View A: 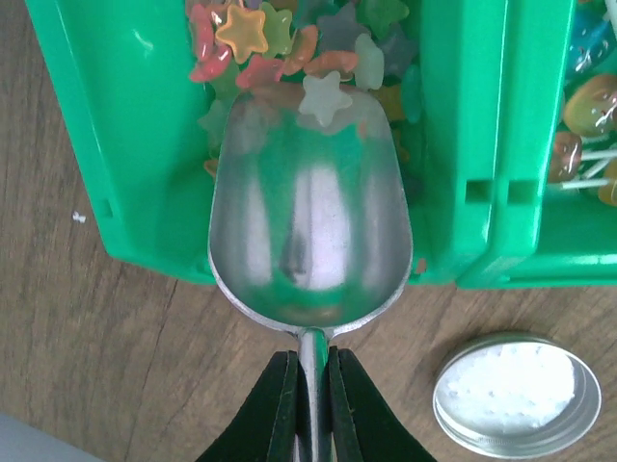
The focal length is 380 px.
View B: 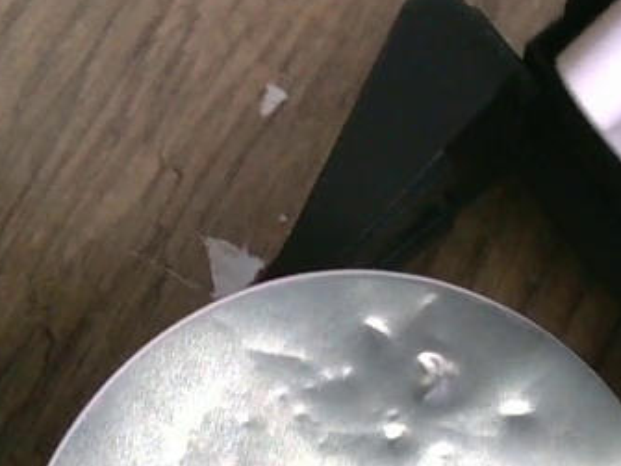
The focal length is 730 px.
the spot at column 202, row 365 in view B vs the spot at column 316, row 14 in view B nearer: the spot at column 202, row 365 in view B
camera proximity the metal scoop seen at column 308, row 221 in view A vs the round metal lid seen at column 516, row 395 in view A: the metal scoop
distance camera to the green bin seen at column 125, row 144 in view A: 122mm
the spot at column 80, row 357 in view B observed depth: 156mm
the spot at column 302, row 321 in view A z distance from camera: 95mm
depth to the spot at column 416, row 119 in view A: 158mm
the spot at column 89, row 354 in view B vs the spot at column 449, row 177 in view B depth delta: 34mm
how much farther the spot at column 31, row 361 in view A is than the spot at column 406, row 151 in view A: 110mm
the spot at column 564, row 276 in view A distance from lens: 144mm
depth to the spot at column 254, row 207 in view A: 113mm
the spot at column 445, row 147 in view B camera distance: 104mm
